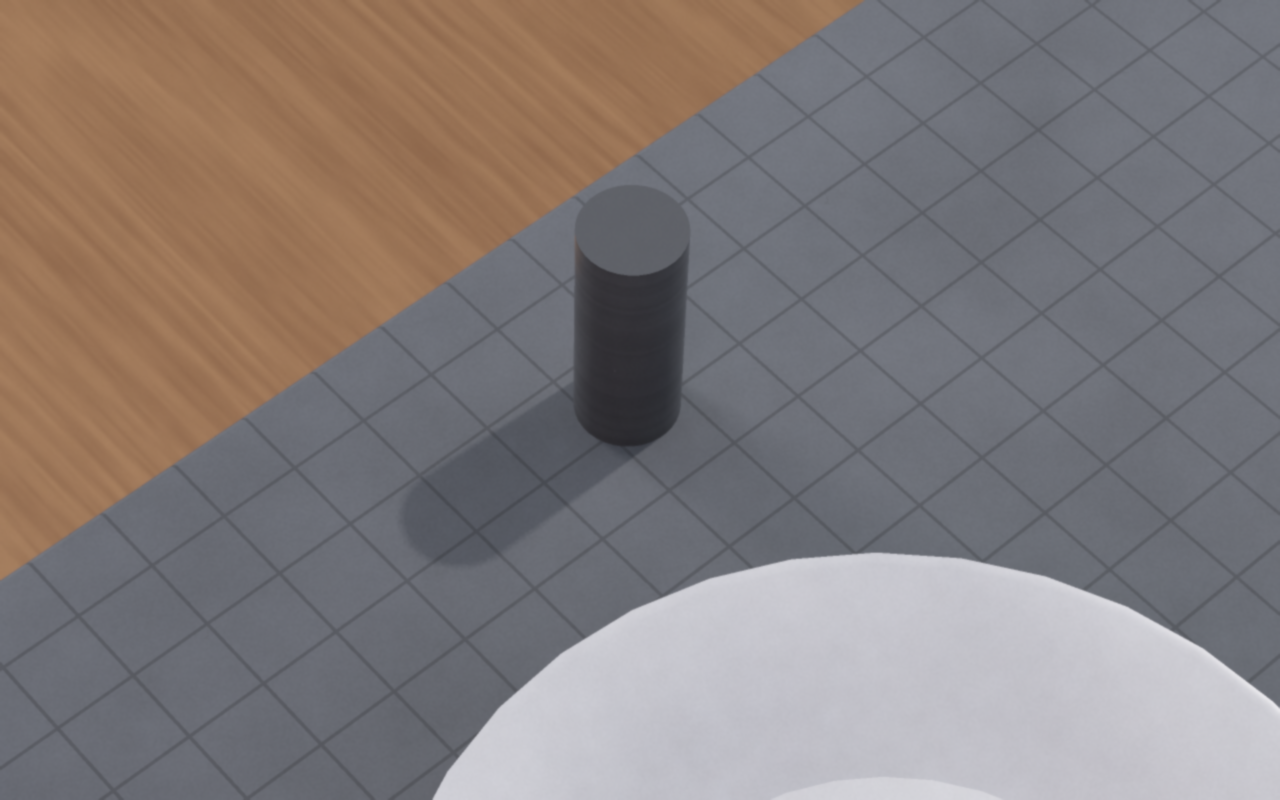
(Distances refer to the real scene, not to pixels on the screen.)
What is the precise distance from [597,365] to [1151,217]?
149 mm

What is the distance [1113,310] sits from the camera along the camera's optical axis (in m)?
0.757

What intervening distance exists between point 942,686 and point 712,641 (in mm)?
49

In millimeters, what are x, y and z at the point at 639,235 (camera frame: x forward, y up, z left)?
(687, 35, 0)

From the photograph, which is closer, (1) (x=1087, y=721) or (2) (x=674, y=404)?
(1) (x=1087, y=721)

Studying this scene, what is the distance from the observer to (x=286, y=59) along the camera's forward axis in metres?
1.611

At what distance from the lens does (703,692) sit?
679mm

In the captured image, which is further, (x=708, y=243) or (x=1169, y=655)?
(x=708, y=243)

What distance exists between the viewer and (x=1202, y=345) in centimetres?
75.2

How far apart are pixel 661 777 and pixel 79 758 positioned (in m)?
0.122

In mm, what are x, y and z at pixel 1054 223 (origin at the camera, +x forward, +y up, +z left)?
(772, 42, -98)

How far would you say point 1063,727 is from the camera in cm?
67.9

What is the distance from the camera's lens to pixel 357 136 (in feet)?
5.194

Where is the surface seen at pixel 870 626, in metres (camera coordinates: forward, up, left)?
(0.687, -0.048, -0.048)

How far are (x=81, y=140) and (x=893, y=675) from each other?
96.7 cm

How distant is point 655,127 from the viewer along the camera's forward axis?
159.1cm

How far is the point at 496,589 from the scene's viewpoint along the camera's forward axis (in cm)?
70.9

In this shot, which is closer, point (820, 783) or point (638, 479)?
point (820, 783)

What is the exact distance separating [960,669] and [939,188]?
141 mm

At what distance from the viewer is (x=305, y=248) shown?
154.3 cm

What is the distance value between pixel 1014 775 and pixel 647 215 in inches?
5.51
